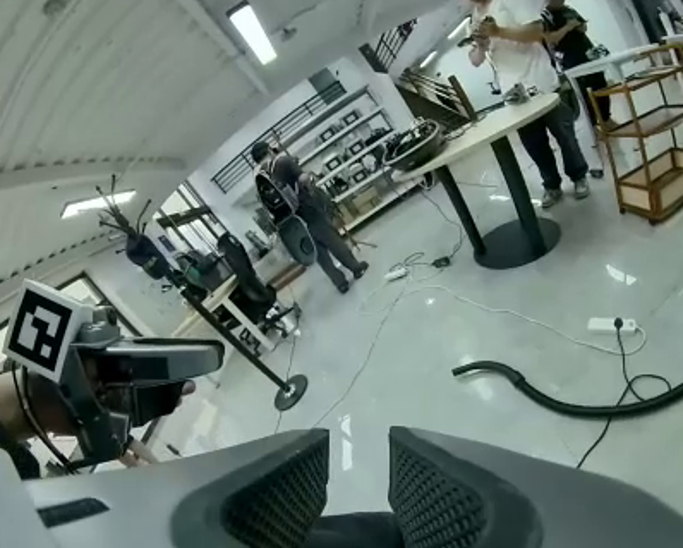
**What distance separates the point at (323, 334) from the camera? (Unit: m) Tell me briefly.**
I'd say 2.13 m.

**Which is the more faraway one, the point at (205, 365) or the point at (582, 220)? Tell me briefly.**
The point at (582, 220) is the farther one.

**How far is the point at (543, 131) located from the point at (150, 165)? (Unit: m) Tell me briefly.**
About 4.65 m apart.

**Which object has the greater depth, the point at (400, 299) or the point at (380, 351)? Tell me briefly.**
The point at (400, 299) is further away.

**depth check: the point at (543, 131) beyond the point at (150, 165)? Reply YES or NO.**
NO

